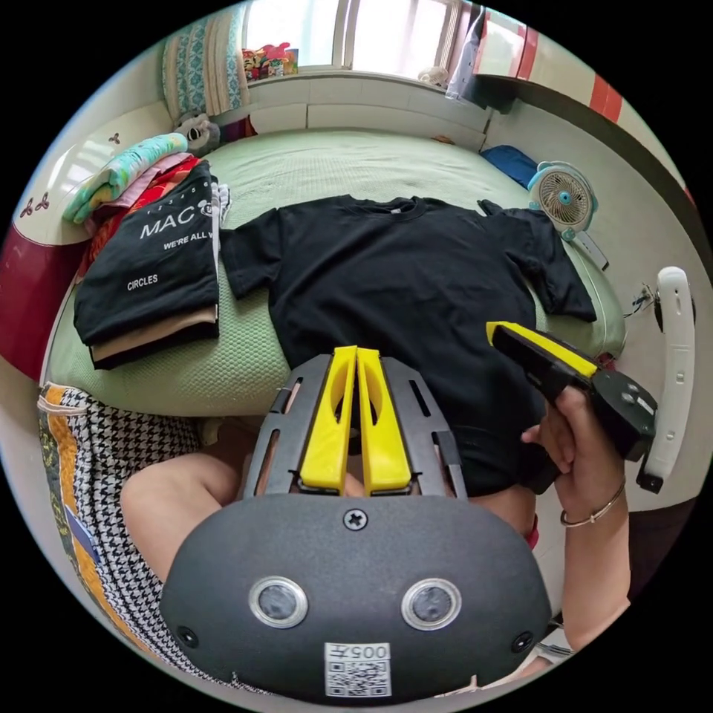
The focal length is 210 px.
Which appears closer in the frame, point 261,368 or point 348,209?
point 261,368

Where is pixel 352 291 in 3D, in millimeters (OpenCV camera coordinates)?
(-12, -118, 343)

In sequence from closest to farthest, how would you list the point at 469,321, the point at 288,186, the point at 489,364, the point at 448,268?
the point at 489,364 < the point at 469,321 < the point at 448,268 < the point at 288,186

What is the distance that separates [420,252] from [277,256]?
290 millimetres

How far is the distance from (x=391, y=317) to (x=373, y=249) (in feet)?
0.558

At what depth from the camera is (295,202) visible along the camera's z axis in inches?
17.17

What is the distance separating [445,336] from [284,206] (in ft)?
1.547

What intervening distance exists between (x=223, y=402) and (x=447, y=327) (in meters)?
0.403

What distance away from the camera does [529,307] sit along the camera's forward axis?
13.73 inches

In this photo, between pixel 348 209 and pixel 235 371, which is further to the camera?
pixel 348 209

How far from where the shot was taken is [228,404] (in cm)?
31.8

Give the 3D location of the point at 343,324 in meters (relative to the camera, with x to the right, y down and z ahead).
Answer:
(-0.025, -0.058, 0.323)

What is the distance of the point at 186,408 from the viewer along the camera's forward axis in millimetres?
308

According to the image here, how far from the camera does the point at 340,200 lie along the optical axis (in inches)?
17.08

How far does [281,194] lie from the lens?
44.9cm

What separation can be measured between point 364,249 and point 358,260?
0.119 ft

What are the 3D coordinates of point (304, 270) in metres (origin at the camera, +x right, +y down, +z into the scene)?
(-0.100, -0.166, 0.354)

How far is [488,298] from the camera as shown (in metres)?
0.349

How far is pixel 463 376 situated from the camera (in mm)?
280

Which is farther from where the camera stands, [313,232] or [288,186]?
[288,186]

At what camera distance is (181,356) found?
29.0 cm

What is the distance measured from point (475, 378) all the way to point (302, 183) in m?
0.688

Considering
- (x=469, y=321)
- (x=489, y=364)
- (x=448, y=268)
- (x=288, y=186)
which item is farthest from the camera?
(x=288, y=186)
